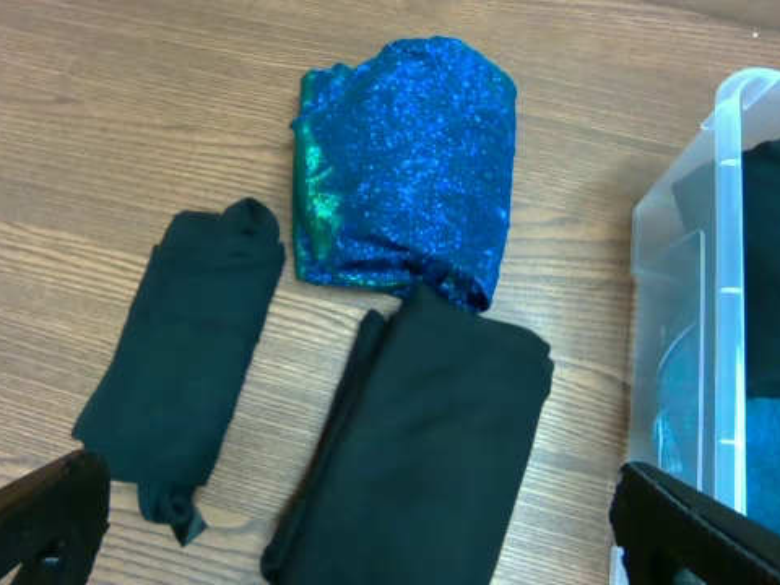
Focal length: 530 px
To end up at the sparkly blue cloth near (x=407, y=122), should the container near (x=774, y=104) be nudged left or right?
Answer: left
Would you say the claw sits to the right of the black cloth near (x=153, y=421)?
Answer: yes
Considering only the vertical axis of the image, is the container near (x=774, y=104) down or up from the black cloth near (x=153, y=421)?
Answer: up
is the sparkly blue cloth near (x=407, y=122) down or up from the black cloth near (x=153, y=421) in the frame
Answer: up
